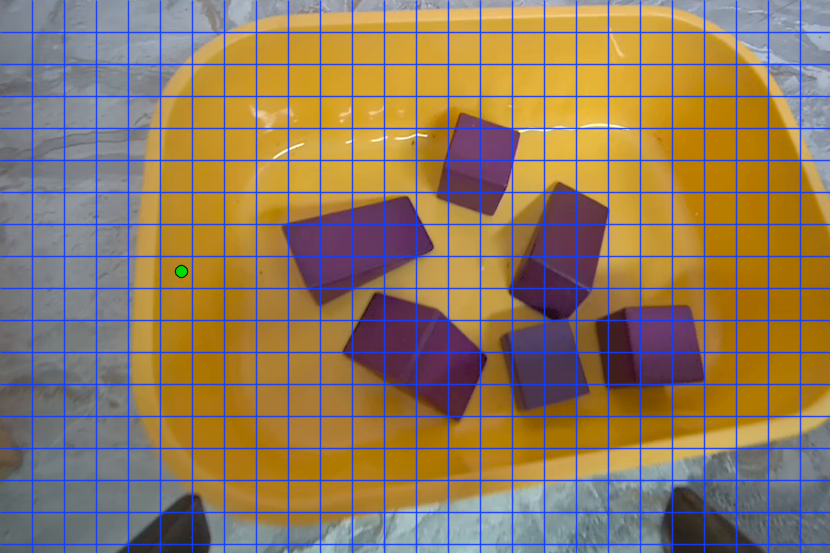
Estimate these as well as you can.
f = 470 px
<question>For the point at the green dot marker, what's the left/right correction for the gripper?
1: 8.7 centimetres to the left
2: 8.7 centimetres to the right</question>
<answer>1: 8.7 centimetres to the left</answer>
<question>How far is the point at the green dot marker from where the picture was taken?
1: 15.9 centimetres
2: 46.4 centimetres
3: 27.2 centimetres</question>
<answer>1: 15.9 centimetres</answer>
